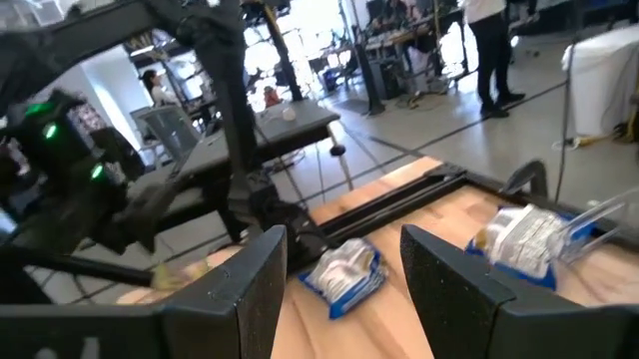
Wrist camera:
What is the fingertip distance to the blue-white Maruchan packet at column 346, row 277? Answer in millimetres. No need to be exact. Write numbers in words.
three hundred sixty-six millimetres

